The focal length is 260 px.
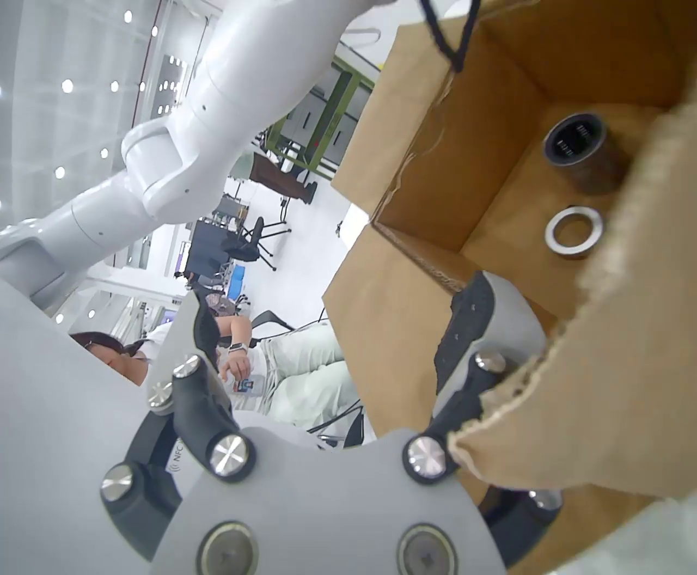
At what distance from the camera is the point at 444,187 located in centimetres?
31.7

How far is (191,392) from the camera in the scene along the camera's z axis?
2.85 inches

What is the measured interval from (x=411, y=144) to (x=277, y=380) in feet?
2.913

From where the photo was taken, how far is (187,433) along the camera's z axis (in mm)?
64

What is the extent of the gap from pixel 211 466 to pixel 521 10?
1.135 feet

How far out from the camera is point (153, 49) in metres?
4.573

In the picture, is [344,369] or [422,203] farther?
[344,369]

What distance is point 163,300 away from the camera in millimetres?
5217

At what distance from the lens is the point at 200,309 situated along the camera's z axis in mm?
100

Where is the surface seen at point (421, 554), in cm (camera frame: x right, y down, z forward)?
(1.6, 5.1, 4.3)

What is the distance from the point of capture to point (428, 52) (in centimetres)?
28.3

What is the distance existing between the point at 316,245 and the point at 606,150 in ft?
7.525

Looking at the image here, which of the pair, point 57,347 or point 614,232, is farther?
point 57,347

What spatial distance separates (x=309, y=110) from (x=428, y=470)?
2046 mm

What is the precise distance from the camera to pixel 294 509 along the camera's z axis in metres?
0.049

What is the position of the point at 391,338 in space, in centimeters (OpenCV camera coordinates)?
(4.5, 5.4, 22.4)

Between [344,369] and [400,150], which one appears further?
[344,369]

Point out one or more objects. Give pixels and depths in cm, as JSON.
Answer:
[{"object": "cylinder", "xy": [578, 143], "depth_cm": 22.8}]
